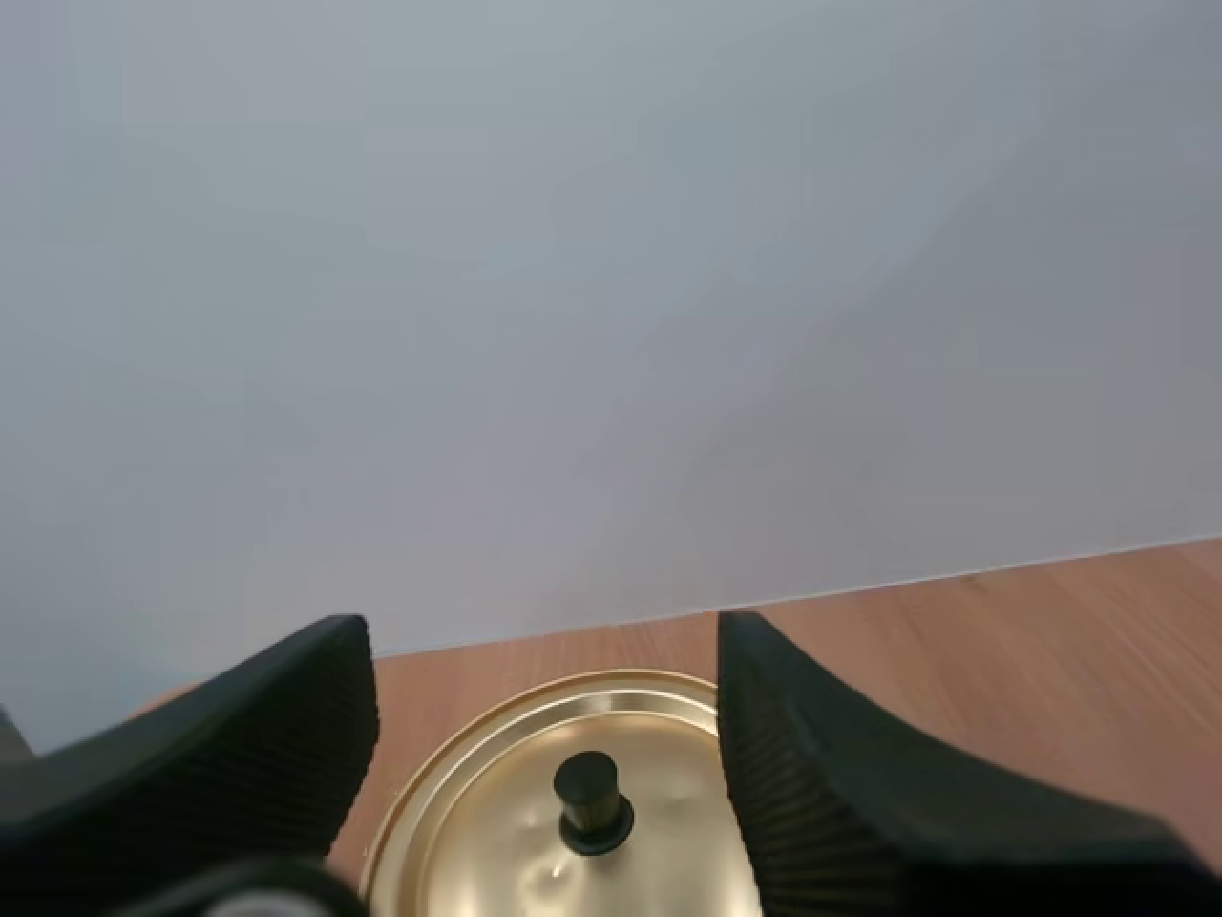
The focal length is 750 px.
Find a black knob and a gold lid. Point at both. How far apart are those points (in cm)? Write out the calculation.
Black knob: pixel (596, 822), depth ≈ 25.2 cm
Gold lid: pixel (468, 845), depth ≈ 27.2 cm
Difference across the image ≈ 5.1 cm
Depth difference = 27.2 - 25.2 = 2.0 cm
Distance = √(difference across the image² + depth difference²) = √(5.1² + 2.0²) = 5.5 cm
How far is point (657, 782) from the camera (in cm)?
28.2
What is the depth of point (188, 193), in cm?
35.6
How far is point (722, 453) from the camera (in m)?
0.43
